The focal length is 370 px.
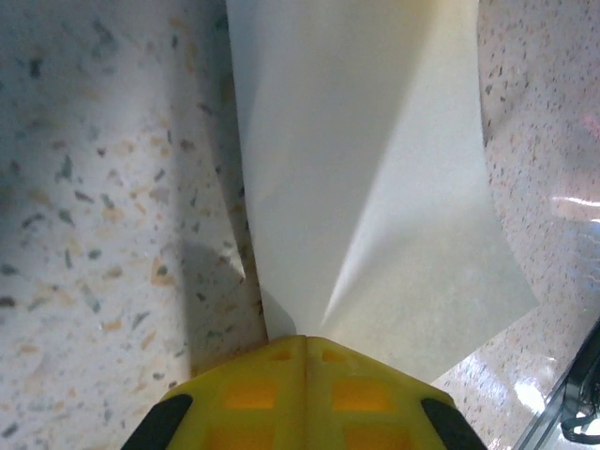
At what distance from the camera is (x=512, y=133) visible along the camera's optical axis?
5.78 inches

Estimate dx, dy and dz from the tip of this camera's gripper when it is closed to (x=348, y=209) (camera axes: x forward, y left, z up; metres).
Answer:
(0.001, -0.011, 0.038)

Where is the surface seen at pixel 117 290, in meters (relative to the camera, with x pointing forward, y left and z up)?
(0.063, 0.032, -0.011)

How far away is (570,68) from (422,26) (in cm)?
12.1

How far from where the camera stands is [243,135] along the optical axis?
72mm

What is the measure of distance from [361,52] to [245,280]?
0.197 feet

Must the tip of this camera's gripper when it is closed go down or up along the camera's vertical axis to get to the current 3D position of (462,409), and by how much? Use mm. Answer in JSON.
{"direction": "down", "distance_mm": 53}

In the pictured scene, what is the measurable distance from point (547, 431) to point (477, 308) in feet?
0.739

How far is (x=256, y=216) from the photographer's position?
7.8 centimetres

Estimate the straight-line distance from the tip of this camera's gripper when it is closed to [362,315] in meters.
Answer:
0.022

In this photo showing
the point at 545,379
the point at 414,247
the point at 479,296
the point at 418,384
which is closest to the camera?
the point at 418,384

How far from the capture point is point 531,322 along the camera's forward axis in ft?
0.689

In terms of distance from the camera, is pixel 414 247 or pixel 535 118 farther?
pixel 535 118

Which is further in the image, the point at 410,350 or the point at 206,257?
the point at 410,350

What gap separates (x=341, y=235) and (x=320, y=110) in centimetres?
3.2

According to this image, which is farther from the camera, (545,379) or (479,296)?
(545,379)

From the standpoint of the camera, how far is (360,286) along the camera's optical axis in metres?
0.103

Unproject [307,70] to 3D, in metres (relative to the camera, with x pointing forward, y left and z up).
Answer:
(0.078, -0.002, 0.033)

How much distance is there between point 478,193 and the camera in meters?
0.135

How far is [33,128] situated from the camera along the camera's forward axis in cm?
5.2

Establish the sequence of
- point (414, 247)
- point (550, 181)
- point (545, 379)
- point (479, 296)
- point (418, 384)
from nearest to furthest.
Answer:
1. point (418, 384)
2. point (414, 247)
3. point (479, 296)
4. point (550, 181)
5. point (545, 379)

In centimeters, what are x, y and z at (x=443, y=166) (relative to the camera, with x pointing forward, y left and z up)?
(11.7, -4.6, 1.9)

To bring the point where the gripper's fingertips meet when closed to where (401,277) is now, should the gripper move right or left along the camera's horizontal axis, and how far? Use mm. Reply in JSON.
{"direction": "right", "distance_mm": 30}

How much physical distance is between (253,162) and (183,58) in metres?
0.023

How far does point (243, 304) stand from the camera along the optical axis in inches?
3.18

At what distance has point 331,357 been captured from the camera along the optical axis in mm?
80
